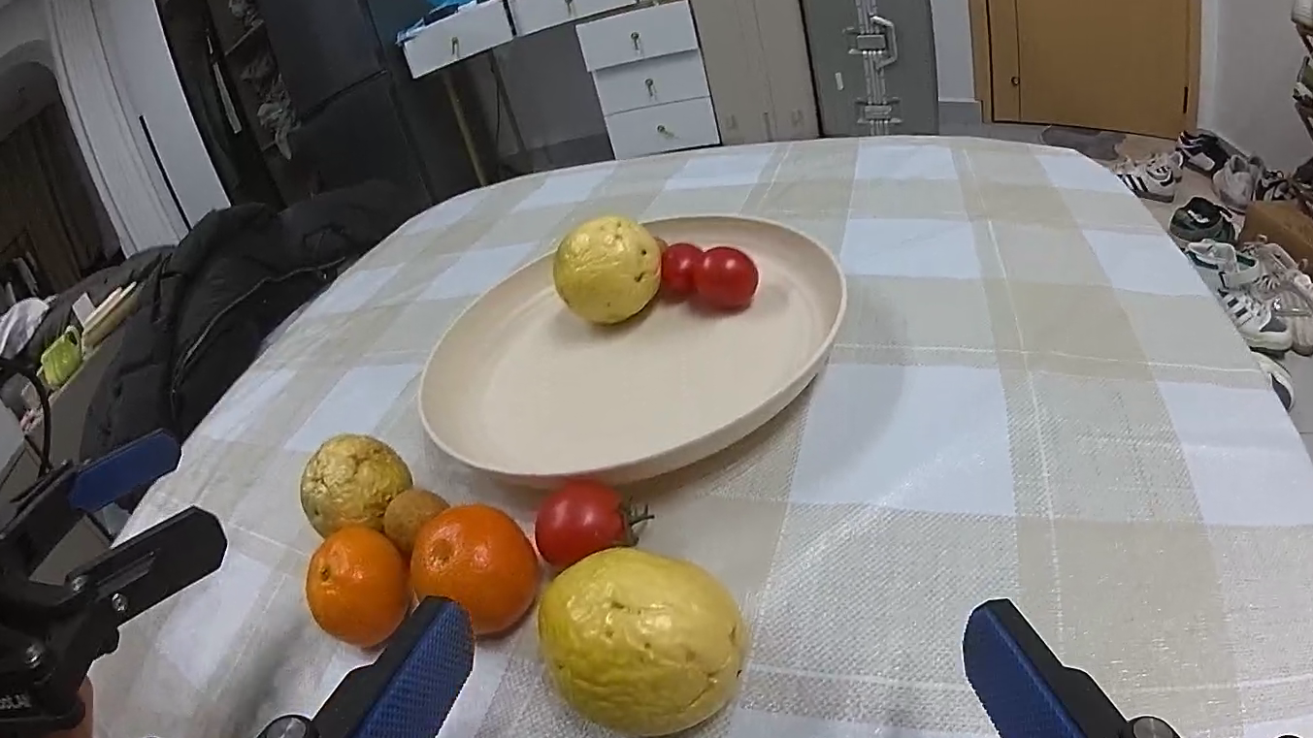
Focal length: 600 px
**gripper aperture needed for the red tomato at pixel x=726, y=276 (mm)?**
31 mm.

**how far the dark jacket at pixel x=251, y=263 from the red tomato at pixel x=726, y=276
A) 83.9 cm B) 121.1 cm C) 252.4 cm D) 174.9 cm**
A) 83.9 cm

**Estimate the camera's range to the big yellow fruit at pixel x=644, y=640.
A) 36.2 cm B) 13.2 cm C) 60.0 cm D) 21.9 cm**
B) 13.2 cm

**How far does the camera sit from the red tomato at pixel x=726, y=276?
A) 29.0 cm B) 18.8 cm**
A) 29.0 cm

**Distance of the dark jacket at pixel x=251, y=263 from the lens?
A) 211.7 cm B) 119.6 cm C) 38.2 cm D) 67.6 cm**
D) 67.6 cm

